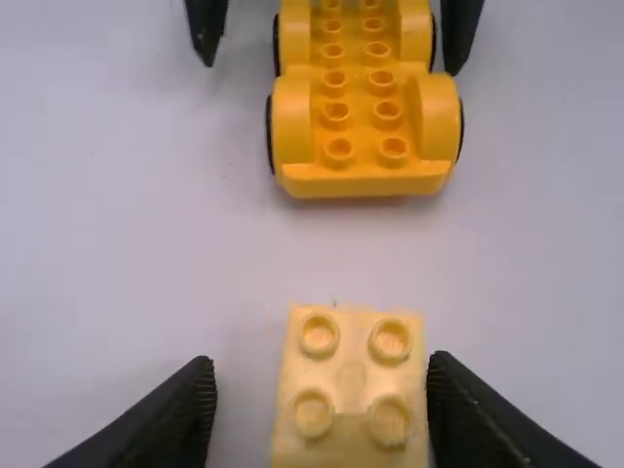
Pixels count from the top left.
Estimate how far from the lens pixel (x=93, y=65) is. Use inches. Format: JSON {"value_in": 6.8}
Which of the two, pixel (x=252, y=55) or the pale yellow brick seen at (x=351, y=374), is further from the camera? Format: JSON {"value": "pixel (x=252, y=55)"}
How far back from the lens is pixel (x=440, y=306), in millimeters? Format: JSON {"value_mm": 112}
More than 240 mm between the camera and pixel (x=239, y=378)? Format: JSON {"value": false}
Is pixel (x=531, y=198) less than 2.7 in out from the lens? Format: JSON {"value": false}
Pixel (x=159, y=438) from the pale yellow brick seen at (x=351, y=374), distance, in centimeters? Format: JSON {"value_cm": 3.9}
